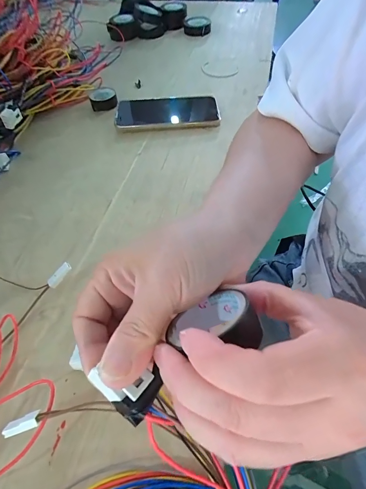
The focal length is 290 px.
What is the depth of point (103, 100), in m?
0.486
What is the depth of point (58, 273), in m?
0.279
